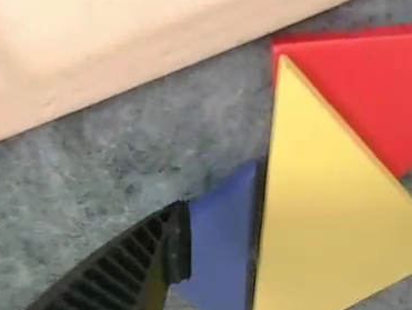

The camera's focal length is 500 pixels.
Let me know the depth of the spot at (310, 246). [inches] around 5.7 inches
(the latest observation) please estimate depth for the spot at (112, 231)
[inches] around 6.2 inches
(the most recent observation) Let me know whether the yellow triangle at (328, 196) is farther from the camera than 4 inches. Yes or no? yes
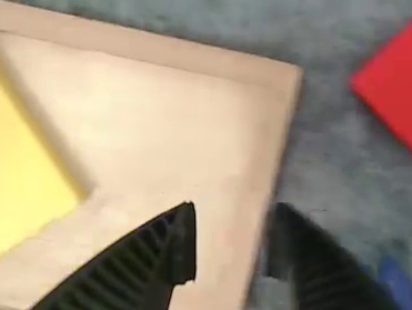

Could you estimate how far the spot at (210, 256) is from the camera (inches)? around 7.4 inches
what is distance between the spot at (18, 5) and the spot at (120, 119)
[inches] around 2.0 inches
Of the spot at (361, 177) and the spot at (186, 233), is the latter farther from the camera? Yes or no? no
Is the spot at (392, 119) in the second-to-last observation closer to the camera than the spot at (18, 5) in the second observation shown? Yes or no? yes
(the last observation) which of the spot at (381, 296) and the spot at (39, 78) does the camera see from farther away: the spot at (39, 78)
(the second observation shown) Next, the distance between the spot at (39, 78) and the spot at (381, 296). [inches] around 5.5 inches
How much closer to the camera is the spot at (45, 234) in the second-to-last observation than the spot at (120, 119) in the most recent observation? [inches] 1.0 inches
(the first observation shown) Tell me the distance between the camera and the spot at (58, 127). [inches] around 5.5 inches
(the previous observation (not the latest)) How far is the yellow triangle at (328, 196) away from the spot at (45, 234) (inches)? around 3.4 inches
